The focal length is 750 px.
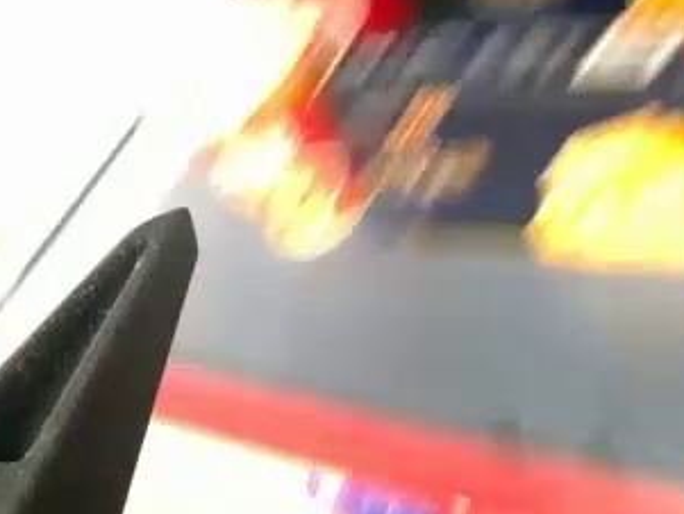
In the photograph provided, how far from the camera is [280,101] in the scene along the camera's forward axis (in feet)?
1.158

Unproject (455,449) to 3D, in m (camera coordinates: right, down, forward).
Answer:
(0.050, 0.084, 0.317)

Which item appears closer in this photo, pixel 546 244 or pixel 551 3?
pixel 546 244

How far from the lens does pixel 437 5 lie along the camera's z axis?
45.3 cm

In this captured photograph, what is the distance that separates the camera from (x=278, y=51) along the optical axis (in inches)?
14.63

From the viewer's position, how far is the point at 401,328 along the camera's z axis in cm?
36.6

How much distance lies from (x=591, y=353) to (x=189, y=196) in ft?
0.993

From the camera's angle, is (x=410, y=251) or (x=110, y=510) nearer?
(x=110, y=510)

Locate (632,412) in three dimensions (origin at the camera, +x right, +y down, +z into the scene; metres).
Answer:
(0.120, 0.064, 0.289)

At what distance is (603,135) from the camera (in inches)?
10.74

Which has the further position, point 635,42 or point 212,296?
point 212,296

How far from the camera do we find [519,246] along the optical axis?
0.351 m

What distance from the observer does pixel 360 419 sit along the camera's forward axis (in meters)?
0.348

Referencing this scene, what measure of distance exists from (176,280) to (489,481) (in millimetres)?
221

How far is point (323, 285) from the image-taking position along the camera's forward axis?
16.06 inches

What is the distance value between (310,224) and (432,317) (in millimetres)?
98

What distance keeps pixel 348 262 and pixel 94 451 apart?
0.323 m
